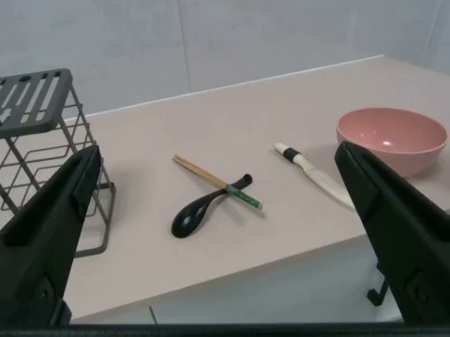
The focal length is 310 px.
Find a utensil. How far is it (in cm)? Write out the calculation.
Location: (402, 136)
Endpoints: (350, 112), (436, 157)
Apparent size = sqrt((436 - 350)^2 + (157 - 112)^2) = 97 px
Physical size: about 15.2 cm
Depth = focal length * physical size / apparent size = 310 * 15.2 / 97 = 48.6 cm
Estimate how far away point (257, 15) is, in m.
0.804
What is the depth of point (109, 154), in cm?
64.8
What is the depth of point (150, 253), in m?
0.403
